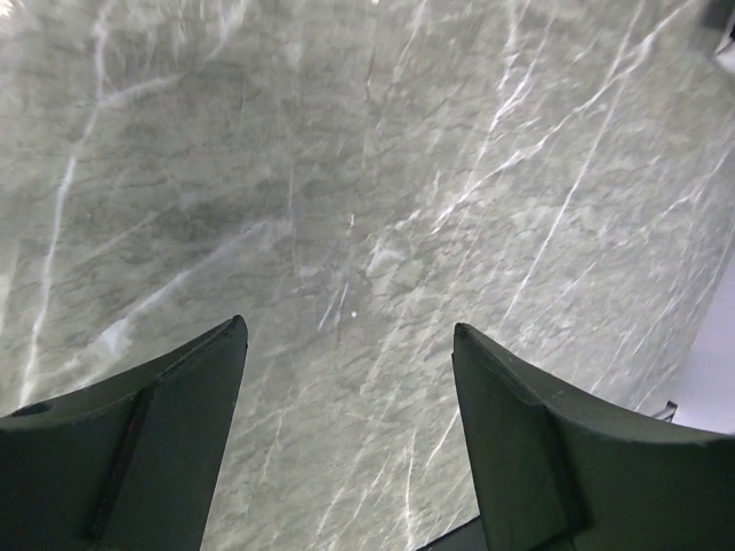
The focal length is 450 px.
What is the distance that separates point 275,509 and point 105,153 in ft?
0.750

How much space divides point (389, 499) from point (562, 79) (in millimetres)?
324

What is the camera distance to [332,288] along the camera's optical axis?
9.53 inches

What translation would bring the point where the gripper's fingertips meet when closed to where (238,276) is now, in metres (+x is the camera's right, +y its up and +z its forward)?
(-0.053, 0.019, 0.060)

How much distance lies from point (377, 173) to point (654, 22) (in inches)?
9.63

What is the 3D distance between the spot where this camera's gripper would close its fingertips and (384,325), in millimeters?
126

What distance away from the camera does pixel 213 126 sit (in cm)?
17.9

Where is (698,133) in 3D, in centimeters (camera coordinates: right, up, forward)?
(30.5, 13.3, 40.7)

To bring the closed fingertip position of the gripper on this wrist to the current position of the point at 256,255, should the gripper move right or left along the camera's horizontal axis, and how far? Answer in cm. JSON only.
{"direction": "left", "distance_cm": 4.5}

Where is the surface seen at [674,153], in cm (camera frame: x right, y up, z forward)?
(27.4, 11.1, 39.5)

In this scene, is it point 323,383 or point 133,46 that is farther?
point 323,383

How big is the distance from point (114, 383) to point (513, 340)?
32.1 cm

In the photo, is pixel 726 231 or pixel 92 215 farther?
pixel 726 231

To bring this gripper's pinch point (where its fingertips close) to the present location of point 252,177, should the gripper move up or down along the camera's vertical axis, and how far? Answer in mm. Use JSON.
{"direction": "up", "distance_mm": 62}

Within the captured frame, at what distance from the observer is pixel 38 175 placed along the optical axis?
15.4cm

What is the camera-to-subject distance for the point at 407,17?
0.681ft

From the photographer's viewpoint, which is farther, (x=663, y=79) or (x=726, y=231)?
(x=726, y=231)

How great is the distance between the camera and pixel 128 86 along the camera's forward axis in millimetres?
159

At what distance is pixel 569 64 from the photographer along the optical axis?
279 millimetres

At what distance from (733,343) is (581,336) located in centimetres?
35.4

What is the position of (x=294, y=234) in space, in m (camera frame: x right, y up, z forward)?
(-0.034, 0.021, 0.217)

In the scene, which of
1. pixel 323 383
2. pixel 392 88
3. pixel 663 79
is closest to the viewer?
pixel 392 88

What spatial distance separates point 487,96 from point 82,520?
256mm

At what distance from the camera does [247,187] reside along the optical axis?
0.196m

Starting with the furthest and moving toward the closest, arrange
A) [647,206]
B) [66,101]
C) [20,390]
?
[647,206]
[20,390]
[66,101]

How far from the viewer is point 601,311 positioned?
1.408 feet

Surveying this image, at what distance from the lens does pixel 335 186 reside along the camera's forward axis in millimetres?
220
